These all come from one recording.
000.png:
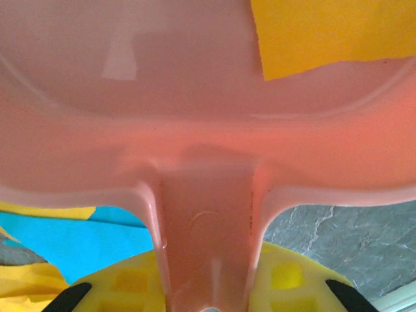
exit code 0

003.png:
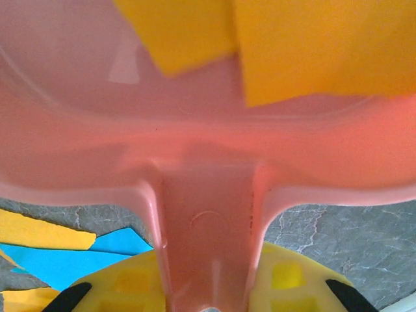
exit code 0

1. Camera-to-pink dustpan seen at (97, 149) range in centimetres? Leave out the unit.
6.8
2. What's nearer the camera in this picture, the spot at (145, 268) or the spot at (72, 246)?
spot at (145, 268)
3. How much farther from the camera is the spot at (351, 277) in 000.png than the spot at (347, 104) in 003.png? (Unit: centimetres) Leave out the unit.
9.3
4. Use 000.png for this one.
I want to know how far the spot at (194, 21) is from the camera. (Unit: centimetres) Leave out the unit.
6.8
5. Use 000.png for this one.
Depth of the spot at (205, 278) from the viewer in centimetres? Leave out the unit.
6.8
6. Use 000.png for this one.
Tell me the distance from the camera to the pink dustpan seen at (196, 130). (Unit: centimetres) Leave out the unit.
7.4
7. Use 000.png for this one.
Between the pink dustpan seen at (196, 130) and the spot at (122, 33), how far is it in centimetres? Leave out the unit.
3.3
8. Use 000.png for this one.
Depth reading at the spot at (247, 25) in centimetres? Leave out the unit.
6.9
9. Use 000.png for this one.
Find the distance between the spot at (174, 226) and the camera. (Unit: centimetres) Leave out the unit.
6.2
